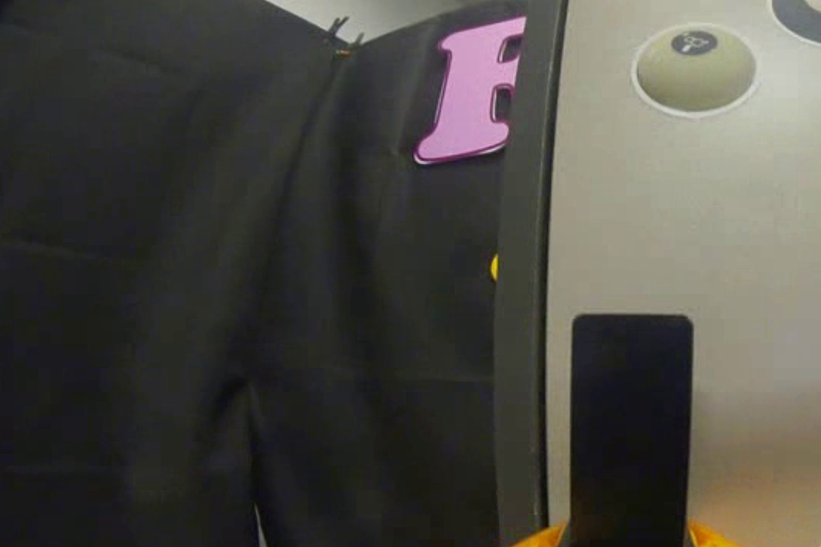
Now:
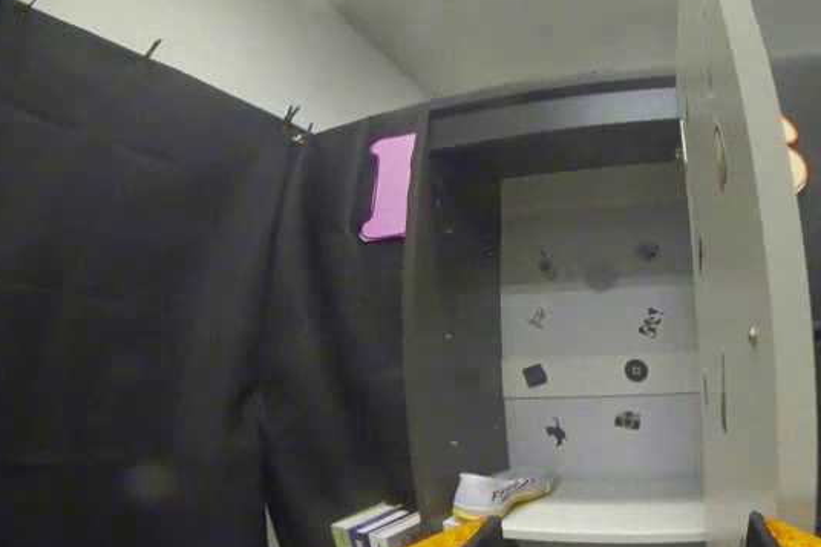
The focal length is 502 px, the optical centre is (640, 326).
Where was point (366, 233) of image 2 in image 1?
[424, 153]
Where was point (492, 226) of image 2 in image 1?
hidden
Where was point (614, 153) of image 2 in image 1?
hidden
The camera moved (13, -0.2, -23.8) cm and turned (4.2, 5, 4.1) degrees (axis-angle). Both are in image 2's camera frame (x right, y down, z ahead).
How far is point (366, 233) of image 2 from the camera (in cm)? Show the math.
In image 1: (424, 153)
Lens distortion: too large to triangulate
Depth by eye ≈ 102.3 cm
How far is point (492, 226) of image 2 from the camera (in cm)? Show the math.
In image 1: hidden, so can't triangulate
Depth by eye ≈ 81.4 cm
